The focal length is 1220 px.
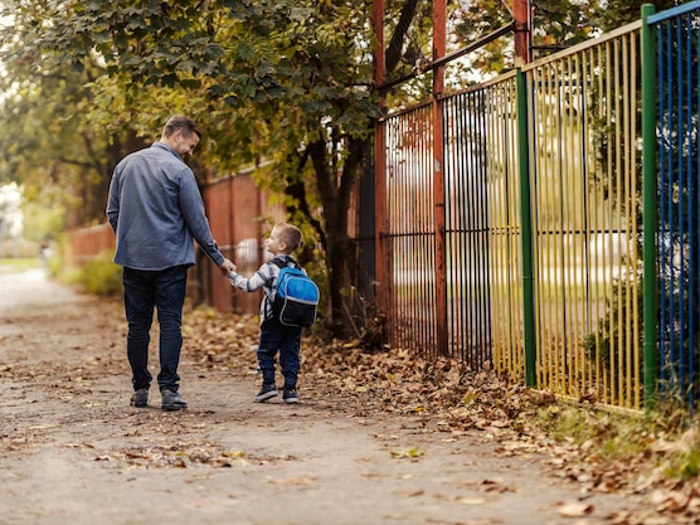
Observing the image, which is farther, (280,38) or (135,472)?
(280,38)

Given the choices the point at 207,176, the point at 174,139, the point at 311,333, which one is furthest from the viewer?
the point at 207,176

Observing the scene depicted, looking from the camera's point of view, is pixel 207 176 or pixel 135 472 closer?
pixel 135 472

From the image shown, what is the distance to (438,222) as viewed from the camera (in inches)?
405

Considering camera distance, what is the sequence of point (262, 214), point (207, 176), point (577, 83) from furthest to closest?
point (207, 176), point (262, 214), point (577, 83)

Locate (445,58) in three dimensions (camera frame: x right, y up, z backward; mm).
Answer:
(790, 1694, -10104)

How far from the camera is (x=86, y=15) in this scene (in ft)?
34.0

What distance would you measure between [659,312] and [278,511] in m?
2.55

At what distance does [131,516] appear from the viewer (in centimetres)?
523

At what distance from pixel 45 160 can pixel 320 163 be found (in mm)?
15586

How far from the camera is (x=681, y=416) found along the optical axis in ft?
20.4

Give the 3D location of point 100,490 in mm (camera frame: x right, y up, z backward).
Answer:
(-1187, -1083, -5790)

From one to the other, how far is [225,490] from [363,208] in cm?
701

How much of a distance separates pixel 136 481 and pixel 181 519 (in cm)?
88

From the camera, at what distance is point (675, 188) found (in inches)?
264

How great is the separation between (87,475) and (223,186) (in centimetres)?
1489

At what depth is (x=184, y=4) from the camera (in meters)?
10.4

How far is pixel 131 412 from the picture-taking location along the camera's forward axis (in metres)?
8.47

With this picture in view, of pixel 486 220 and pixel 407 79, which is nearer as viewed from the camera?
pixel 486 220

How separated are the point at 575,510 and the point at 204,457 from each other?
7.54 ft

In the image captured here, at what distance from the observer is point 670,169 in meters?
6.31

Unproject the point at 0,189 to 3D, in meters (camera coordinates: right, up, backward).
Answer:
(-8.05, 1.68, -28.11)

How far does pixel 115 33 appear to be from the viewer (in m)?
10.5
